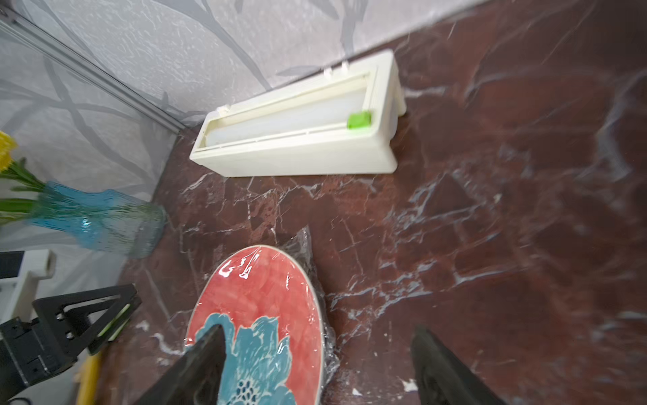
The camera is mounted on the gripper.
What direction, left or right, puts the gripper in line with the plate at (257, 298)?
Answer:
Left.
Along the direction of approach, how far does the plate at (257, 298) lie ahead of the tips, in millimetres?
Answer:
About 146 mm.
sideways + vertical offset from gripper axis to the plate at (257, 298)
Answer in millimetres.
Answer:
Left by 77 mm / down by 143 mm.
